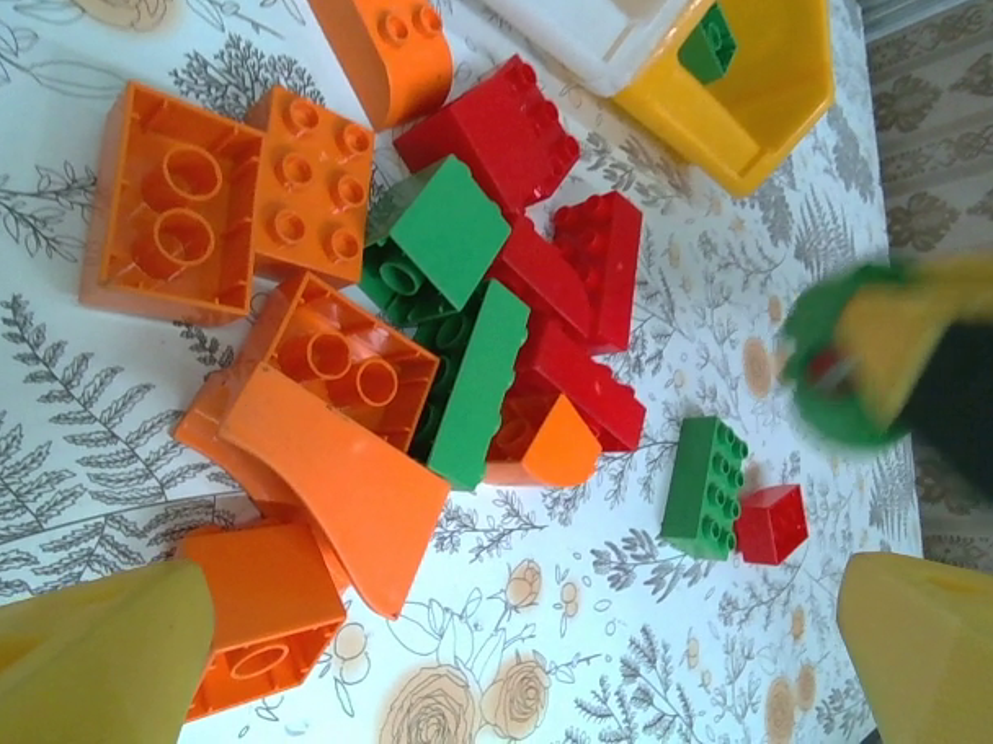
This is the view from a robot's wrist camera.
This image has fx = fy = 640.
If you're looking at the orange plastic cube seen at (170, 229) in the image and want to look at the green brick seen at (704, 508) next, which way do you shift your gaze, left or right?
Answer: right
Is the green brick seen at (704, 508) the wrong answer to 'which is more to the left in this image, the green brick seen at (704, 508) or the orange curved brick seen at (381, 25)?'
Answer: yes
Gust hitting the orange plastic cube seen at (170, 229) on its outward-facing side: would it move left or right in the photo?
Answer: right
